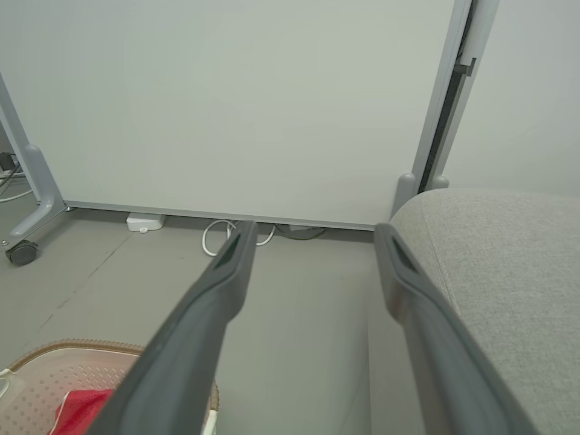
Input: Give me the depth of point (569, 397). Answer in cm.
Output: 16.4cm
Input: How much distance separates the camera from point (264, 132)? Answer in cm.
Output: 66.6cm
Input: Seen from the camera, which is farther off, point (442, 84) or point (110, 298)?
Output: point (110, 298)
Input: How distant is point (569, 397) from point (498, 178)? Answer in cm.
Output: 61.2cm
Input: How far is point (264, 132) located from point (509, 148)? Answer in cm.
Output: 54.9cm
